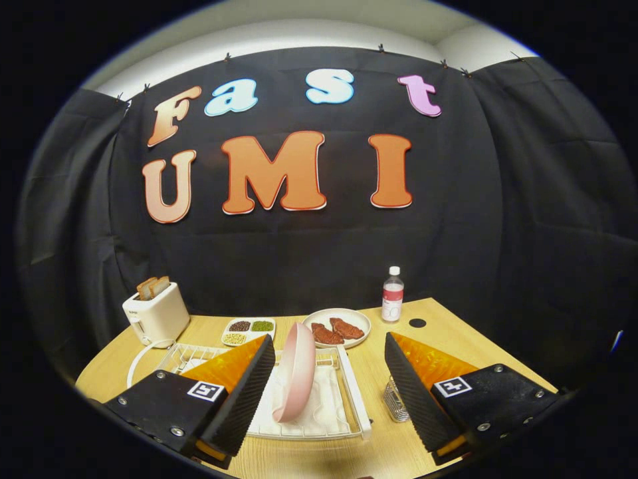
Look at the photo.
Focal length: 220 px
* **camera-to-point x=361, y=252 distance:** 70.8 cm
* **camera-to-point x=337, y=175 distance:** 67.6 cm
* **point x=454, y=148 camera distance:** 66.7 cm
